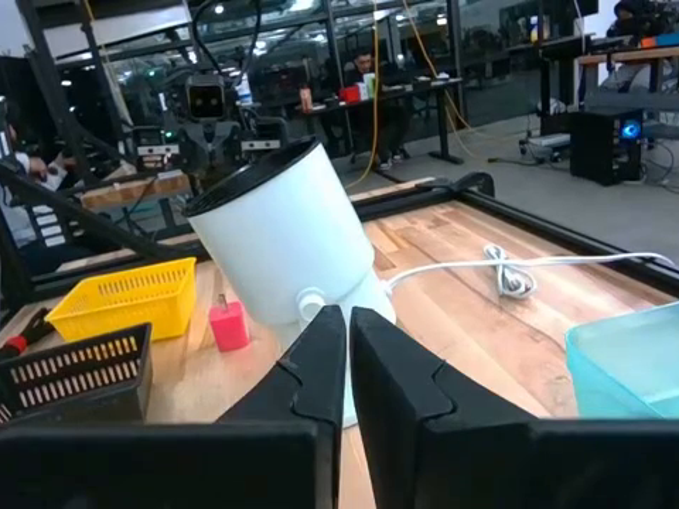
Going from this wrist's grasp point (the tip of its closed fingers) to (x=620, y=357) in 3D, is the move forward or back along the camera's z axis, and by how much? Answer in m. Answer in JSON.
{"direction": "forward", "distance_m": 0.197}

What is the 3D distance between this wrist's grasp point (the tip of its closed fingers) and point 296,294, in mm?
187

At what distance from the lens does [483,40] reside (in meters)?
5.03

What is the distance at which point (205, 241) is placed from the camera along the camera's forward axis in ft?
0.97

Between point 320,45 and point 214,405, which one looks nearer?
point 214,405

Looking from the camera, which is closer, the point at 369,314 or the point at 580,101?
the point at 369,314

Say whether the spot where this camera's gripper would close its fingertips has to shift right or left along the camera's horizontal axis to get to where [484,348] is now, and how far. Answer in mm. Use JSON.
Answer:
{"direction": "right", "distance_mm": 121}

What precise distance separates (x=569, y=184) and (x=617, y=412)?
3714 millimetres

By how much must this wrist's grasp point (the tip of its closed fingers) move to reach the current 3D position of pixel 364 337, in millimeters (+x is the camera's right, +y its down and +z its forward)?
(1, -2, -20)

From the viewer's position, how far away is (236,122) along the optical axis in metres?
0.58

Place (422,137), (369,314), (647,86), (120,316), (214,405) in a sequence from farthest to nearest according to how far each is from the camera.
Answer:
(422,137), (647,86), (120,316), (214,405), (369,314)

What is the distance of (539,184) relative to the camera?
3.70 meters

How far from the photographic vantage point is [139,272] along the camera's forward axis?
1.912 ft

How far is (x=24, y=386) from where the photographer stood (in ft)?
1.32

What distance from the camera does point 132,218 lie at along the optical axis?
1673 millimetres

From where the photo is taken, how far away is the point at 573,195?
332.6 cm

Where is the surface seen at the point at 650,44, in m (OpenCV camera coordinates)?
(2.128, -1.444, 3.275)

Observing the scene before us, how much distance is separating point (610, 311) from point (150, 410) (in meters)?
0.42

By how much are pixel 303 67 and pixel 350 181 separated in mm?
1260

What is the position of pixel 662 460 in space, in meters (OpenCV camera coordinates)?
(0.025, 0.016, 0.036)

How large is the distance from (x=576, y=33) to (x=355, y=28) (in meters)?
2.03

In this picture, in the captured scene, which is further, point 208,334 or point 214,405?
point 208,334

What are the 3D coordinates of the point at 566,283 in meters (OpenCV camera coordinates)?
(0.230, 0.030, 0.484)

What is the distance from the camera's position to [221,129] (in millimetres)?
550

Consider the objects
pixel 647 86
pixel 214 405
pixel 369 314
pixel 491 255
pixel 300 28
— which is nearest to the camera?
pixel 369 314

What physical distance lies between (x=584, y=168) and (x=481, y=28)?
7.525 feet

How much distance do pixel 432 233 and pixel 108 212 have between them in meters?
1.39
